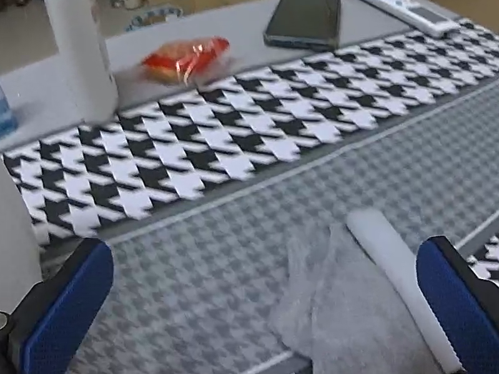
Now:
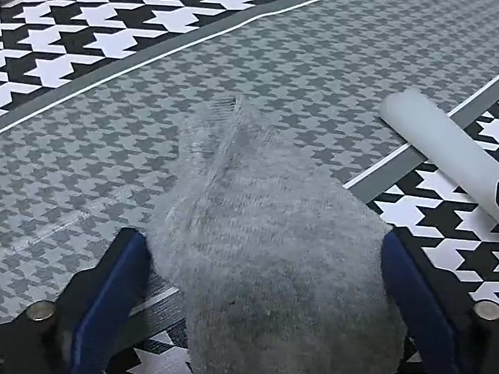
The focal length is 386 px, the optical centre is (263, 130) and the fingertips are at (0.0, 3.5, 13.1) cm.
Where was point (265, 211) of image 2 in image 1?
[356, 303]
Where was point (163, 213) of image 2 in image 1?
[288, 303]
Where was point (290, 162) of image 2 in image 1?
[367, 270]
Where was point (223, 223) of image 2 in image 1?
[331, 312]
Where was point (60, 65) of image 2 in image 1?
[191, 179]
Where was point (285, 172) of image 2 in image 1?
[365, 277]
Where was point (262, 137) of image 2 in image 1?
[349, 254]
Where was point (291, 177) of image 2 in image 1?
[369, 280]
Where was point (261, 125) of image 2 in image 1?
[348, 246]
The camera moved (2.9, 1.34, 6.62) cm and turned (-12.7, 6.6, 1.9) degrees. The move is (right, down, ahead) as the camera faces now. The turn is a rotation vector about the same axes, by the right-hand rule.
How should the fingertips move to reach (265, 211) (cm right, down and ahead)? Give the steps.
Same point in image 1: (356, 303)
Lens distortion: too large to triangulate
Estimated depth: about 11.7 cm
Right of the camera = (x - centre x) * depth / focal length = (265 - 263) * 11.7 / 386 = 0.1 cm
Down from the camera = (y - centre y) * depth / focal length = (211 - 130) * 11.7 / 386 = 2.5 cm
Offset = (right, down, depth) - fingertips = (0.1, 2.5, 11.7) - (0.0, 3.5, 13.1) = (0.1, -1.0, -1.4) cm
Between the fingers? maybe
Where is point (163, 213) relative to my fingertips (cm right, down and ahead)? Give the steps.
Same point in image 1: (288, 303)
Lens distortion: too large to triangulate
Estimated depth: about 12.1 cm
Right of the camera = (x - centre x) * depth / focal length = (163 - 263) * 12.1 / 386 = -3.1 cm
Down from the camera = (y - centre y) * depth / focal length = (213 - 130) * 12.1 / 386 = 2.6 cm
Offset = (right, down, depth) - fingertips = (-3.1, 2.6, 12.1) - (0.0, 3.5, 13.1) = (-3.1, -0.9, -1.0) cm
Between the fingers? maybe
